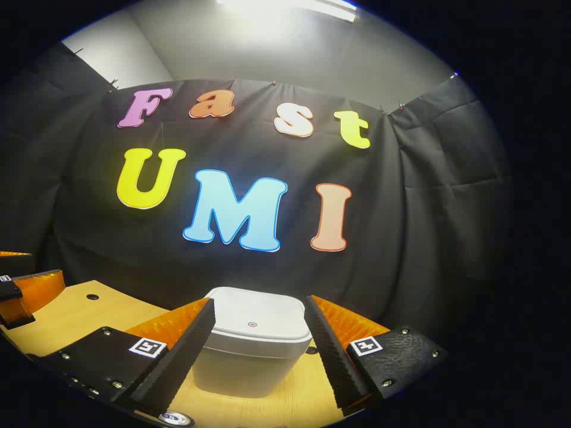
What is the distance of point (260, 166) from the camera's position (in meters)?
0.68

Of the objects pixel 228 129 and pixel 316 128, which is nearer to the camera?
pixel 228 129

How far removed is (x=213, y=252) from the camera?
60.1cm

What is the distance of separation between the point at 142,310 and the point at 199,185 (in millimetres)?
566

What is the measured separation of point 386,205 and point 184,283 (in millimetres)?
892

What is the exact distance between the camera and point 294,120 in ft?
2.46

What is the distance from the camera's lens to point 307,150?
2.415ft

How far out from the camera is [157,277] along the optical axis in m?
0.54

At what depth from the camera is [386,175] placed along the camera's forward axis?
780 mm

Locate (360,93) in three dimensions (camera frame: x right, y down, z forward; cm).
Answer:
(49.9, -85.5, 88.7)

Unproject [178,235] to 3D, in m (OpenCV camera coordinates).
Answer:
(-0.369, 0.085, 0.580)

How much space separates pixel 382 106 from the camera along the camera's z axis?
900 mm

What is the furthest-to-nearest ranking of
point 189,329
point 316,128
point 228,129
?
1. point 316,128
2. point 228,129
3. point 189,329

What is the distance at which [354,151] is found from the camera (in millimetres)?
787

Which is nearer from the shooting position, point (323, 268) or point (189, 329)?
point (189, 329)

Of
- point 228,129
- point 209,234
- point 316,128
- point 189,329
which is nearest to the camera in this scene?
point 189,329

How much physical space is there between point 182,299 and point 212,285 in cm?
14.5

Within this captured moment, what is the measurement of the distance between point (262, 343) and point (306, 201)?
57.3cm

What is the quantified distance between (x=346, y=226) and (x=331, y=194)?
0.16 meters

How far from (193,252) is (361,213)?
67.5cm

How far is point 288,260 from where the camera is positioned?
0.65m

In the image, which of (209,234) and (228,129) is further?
(228,129)

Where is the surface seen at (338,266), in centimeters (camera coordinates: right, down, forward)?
(20.9, 22.9, 69.4)
